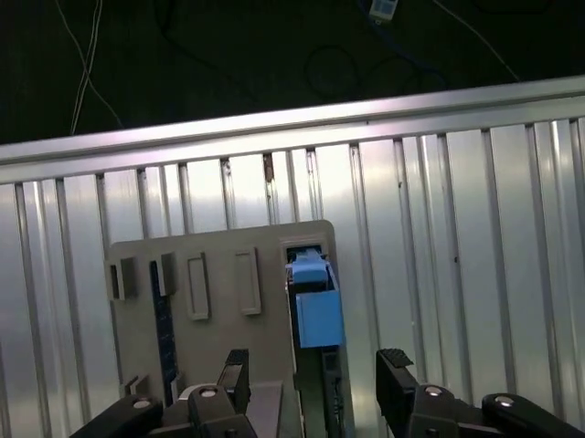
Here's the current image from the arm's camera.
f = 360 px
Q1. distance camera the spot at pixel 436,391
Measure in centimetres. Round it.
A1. 11cm.

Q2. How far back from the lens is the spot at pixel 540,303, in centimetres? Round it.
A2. 32cm.

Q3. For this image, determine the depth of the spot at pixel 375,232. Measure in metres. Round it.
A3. 0.33m.

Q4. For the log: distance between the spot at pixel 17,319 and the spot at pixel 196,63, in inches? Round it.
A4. 41in.

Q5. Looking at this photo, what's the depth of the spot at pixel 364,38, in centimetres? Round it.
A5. 115cm.

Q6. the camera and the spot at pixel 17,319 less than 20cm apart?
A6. Nope.

